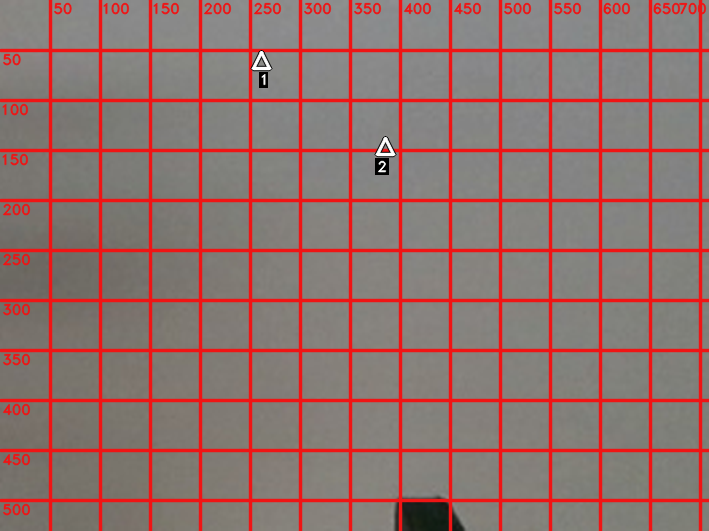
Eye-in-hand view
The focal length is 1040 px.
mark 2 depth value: 62.0 centimeters.
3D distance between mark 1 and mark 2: 8.9 centimeters.
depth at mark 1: 59.7 centimeters.
